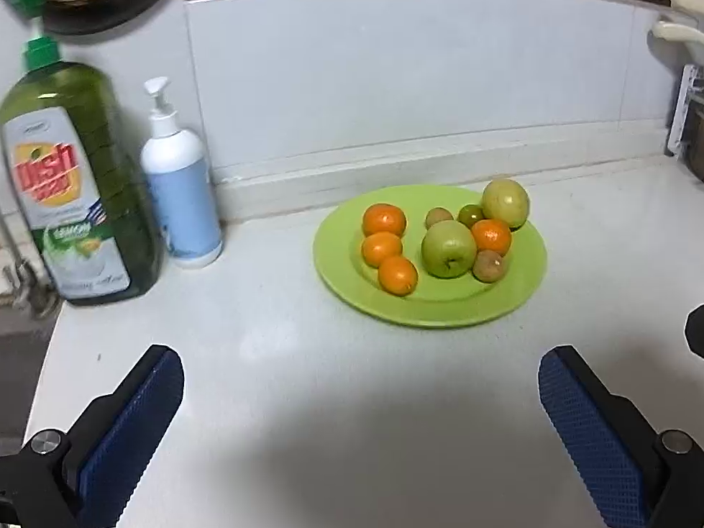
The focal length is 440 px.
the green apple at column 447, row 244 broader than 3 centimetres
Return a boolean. True
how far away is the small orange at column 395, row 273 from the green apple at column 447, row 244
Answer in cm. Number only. 5.2
